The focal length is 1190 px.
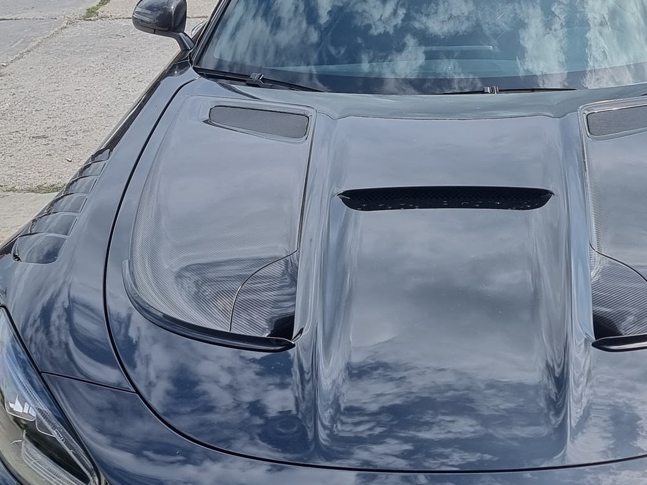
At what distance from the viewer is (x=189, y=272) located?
2.50 m

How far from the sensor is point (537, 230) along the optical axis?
8.29 feet

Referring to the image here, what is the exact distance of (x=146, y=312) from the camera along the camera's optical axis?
2391 millimetres

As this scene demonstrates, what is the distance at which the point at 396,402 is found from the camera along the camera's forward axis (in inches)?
81.9

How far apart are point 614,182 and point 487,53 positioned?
789 millimetres

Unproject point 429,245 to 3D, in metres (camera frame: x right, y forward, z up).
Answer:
(0.22, 2.49, -0.01)

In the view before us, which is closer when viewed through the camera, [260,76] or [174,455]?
[174,455]

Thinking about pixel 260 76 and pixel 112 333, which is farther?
pixel 260 76

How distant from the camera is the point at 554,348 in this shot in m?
2.18

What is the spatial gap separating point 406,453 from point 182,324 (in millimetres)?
580

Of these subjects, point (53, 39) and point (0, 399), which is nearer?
point (0, 399)

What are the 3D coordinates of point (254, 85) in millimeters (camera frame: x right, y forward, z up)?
(-192, 3372, 442)

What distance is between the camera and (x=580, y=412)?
2.03m

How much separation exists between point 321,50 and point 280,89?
0.63 ft

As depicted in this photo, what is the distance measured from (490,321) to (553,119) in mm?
918

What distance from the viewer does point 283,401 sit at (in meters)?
2.11

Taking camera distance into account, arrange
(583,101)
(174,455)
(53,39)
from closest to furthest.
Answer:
(174,455) < (583,101) < (53,39)

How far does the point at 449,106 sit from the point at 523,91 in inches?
9.2

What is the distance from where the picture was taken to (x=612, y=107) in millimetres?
3058

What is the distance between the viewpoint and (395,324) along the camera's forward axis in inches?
89.4

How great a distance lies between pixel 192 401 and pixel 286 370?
0.58 feet

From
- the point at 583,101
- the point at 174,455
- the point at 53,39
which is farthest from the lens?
the point at 53,39

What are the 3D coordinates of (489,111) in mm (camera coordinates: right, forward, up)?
(434, 3088, 342)
